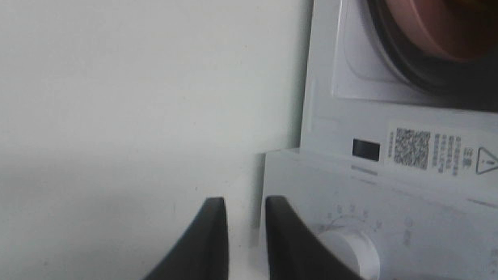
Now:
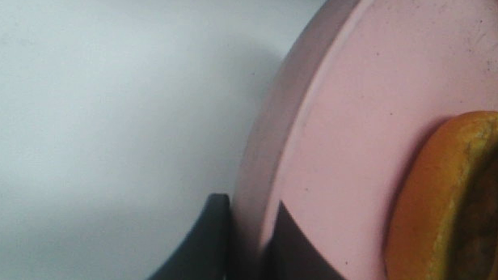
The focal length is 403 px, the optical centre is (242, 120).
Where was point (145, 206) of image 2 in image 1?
[164, 41]
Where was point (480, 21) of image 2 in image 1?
out of view
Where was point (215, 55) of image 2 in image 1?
out of view
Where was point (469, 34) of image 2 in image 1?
out of view
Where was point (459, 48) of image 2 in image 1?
out of view
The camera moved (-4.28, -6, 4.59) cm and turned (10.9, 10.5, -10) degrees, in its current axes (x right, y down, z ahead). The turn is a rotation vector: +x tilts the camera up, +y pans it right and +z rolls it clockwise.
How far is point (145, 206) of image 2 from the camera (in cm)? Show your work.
In image 1: (164, 41)
Lens distortion: small
With the camera's turn undone = (164, 41) rotated by (-10.9, -10.5, 10) degrees = (96, 97)
Disparity in y = 97 - 206 = -109 px
Pixels from centre = 97 - 120 = -23 px
Depth = (focal length * move down - pixels from centre * move ahead) / disparity = (403 * (-6) - (-23) * 4.59) / (-109) = (-2418 - (-105.57)) / (-109) = -2312.43 / (-109) = 21.2 cm
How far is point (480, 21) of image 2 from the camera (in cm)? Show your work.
In image 1: out of view, so can't triangulate
Estimated depth: about 15.8 cm
